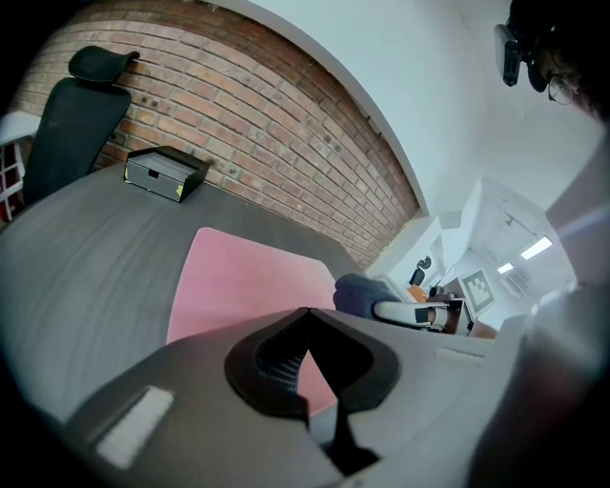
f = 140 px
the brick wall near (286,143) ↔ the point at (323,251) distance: 52 centimetres
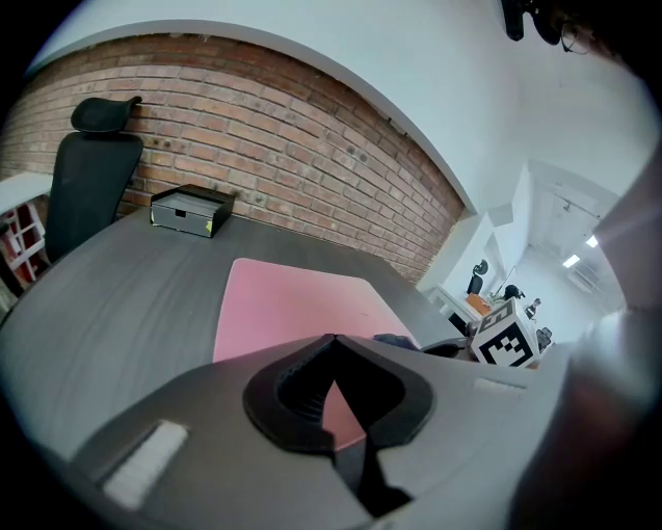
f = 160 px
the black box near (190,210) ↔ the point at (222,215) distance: 12 centimetres
